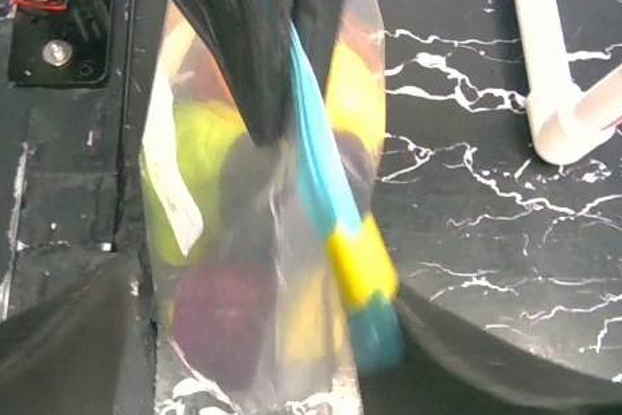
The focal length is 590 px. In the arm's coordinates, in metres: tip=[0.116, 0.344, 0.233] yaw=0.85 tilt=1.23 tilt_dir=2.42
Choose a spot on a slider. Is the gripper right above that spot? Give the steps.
Slider: pixel (362, 262)
Spot straight below the gripper: (235, 345)
Error right in the image ~ 0.023 m
Error up in the image ~ -0.011 m, after correcting for the viewing angle (in raw pixels, the point is above the landing spot)
Image right, in the arm's axes = (cos(yaw), sin(yaw)) = (cos(0.85), sin(0.85)) = (0.660, 0.751)
Image up, in the arm's axes = (-sin(yaw), cos(yaw)) = (-0.751, 0.660)
Move = error right * image right + error up * image up = 0.023 * (0.660, 0.751) + (-0.011) * (-0.751, 0.660) = (0.023, 0.010) m
Target = tip + move = (0.116, 0.344) + (0.023, 0.010) = (0.139, 0.354) m
Length of the move = sqrt(0.023**2 + 0.010**2) = 0.025 m
Lined up (within 0.02 m)? 0.025 >= 0.02, so no
